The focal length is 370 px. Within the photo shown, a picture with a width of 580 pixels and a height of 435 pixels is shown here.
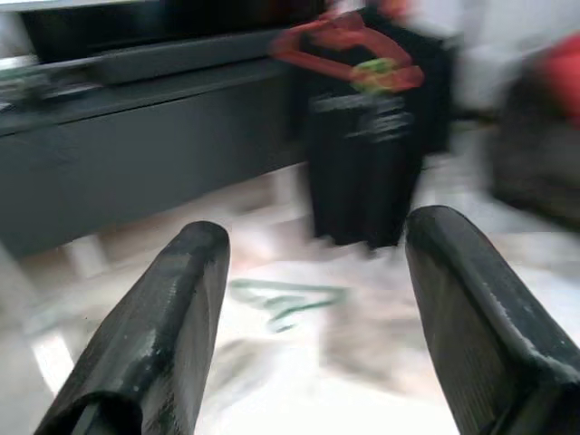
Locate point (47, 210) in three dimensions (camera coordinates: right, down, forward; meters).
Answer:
(-0.614, -0.015, 0.930)

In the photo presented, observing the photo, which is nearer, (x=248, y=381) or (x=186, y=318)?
(x=186, y=318)

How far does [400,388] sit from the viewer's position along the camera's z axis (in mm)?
869

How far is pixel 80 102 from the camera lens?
88.3cm

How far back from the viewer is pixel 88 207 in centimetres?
97.2

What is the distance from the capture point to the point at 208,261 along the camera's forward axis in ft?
0.257

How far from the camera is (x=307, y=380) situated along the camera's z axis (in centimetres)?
89.6

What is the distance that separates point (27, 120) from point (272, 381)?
2.709 feet

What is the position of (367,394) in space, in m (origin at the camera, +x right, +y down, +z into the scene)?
(0.177, 0.416, 0.862)

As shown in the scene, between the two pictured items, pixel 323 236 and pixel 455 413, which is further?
pixel 323 236

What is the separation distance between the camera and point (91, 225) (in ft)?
3.297

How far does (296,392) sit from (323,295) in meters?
0.296

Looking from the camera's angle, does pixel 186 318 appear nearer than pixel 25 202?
Yes

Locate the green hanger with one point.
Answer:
[285,299]

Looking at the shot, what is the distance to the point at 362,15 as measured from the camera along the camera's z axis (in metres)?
0.731

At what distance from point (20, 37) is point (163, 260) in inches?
46.56

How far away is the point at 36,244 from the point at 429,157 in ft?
3.310

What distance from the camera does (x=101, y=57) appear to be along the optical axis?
966 mm
